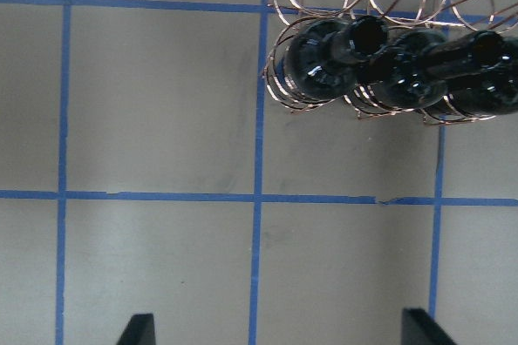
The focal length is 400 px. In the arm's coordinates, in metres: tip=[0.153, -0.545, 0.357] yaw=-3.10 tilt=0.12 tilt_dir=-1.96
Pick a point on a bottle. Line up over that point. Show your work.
Bottle: at (323, 57)
Where the gripper would land: (242, 220)
Gap right in the image: about 0.060 m
Gap up in the image: about 0.152 m
Image right, in the arm's axes = (cos(yaw), sin(yaw)) = (cos(-3.10), sin(-3.10)) = (-0.999, -0.042)
Image up, in the arm's axes = (-sin(yaw), cos(yaw)) = (0.042, -0.999)
Move = gap right * image right + gap up * image up = 0.060 * (-0.999, -0.042) + 0.152 * (0.042, -0.999) = (-0.054, -0.154) m
Goal = tip + move = (0.153, -0.545) + (-0.054, -0.154) = (0.099, -0.699) m
Length of the move = sqrt((-0.054)^2 + (-0.154)^2) = 0.163 m
Lined up to begin with (within 0.02 m)? 0.163 >= 0.02, so no
